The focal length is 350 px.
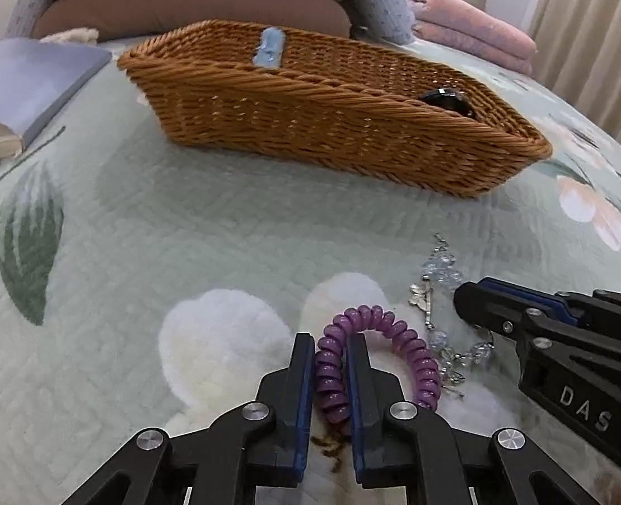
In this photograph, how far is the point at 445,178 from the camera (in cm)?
21.5

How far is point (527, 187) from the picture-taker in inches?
10.81

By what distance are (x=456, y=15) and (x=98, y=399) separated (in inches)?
57.08

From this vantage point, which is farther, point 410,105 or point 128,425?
point 410,105

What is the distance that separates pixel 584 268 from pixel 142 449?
0.29m

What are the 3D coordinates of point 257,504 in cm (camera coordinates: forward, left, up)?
(8.5, 1.8, -7.7)

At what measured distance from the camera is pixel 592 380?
0.07 m

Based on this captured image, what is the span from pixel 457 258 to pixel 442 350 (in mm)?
65

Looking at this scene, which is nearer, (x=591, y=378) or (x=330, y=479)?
(x=591, y=378)

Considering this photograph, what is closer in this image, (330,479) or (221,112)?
(330,479)

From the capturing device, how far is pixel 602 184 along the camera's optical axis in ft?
1.20

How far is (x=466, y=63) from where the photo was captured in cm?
83.8

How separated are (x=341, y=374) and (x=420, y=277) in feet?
0.24

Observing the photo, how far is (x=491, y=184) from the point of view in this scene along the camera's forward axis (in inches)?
8.47

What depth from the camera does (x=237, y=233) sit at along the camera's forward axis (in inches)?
6.58

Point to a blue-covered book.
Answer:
(10, 84)

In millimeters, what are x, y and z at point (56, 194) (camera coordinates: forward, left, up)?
(164, 153, 35)

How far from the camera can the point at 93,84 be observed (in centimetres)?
29.1
